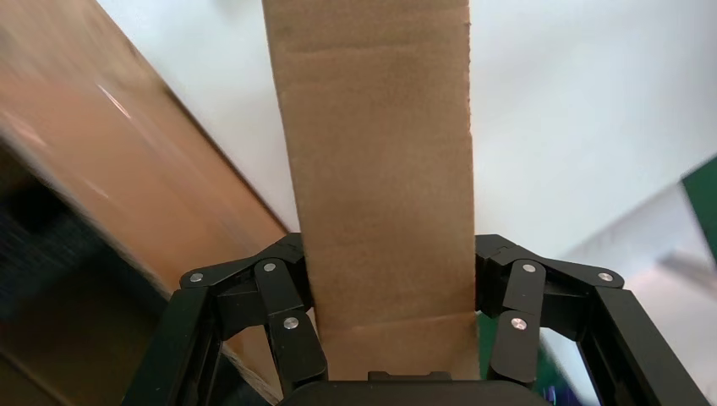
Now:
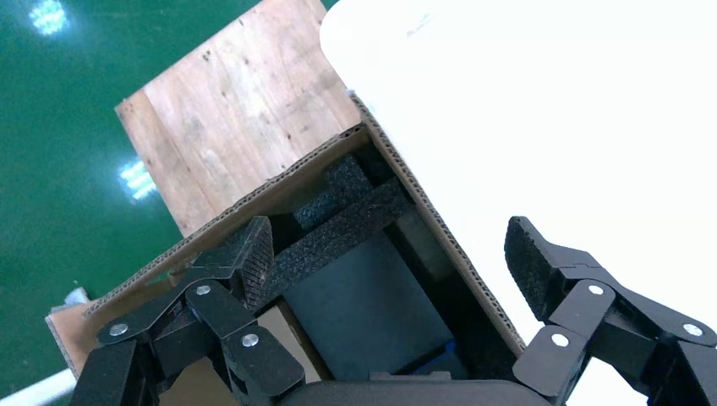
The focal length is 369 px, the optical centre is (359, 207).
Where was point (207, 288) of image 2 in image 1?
on the gripper
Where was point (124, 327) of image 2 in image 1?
on the gripper
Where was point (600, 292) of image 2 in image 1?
on the gripper
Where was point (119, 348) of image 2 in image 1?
on the gripper
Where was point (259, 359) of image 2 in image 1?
on the gripper
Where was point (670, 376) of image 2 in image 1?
on the gripper
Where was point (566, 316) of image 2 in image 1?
on the gripper
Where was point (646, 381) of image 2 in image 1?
on the gripper
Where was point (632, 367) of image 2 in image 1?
on the gripper
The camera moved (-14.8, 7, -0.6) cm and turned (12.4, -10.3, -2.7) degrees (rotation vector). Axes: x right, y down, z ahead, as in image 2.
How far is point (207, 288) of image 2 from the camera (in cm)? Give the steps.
In image 1: it moves with the camera, so can't triangulate
Estimated depth ≈ 10.7 cm
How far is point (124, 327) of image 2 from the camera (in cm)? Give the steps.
In image 1: it moves with the camera, so can't triangulate
Estimated depth ≈ 9.3 cm
